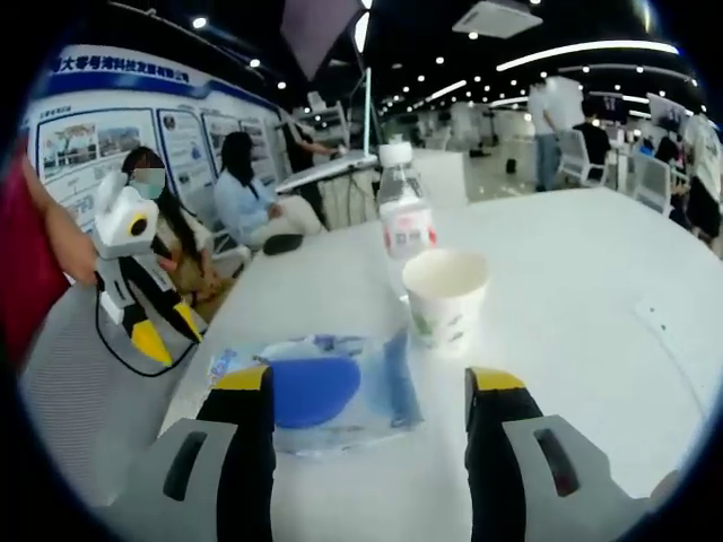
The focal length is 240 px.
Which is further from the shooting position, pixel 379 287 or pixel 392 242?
pixel 379 287

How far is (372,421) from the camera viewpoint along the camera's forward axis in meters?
0.148

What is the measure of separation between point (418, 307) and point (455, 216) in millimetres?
380

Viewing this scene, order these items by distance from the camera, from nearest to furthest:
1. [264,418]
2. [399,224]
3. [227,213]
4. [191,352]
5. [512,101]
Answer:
[264,418], [399,224], [191,352], [227,213], [512,101]

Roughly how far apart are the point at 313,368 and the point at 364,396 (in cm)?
6.1

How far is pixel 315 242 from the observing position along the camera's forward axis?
52.7 cm

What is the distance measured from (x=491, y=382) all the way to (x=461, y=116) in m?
5.449

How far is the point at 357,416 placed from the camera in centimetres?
15.5

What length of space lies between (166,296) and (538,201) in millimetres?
753

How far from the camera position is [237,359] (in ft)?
0.722

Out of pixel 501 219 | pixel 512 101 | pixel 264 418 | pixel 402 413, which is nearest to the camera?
pixel 264 418

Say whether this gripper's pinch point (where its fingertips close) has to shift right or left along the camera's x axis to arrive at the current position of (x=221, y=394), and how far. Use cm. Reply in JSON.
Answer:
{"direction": "left", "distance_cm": 7.2}

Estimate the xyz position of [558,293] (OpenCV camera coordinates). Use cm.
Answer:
(23.3, 3.3, 22.1)

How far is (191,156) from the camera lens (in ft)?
5.441

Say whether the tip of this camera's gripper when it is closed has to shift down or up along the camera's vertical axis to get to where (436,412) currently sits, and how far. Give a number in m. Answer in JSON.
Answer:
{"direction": "down", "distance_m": 0.056}

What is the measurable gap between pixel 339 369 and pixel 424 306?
0.097 meters

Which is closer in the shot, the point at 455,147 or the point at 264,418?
the point at 264,418

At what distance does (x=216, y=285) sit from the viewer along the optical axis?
760 millimetres

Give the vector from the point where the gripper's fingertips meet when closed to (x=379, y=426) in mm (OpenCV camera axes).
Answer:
(-2, 59, 15)

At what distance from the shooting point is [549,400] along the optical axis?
0.411 feet

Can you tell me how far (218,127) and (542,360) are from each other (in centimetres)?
326.8

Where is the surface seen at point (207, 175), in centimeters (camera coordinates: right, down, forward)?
(-162.7, -92.8, 192.8)

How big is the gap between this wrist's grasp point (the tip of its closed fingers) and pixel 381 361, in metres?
0.078

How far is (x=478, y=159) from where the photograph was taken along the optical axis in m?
4.209

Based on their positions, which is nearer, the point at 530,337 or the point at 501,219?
the point at 530,337

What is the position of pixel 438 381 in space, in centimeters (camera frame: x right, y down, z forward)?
(6.1, 9.7, 17.8)

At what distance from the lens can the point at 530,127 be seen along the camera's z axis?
328.1 centimetres
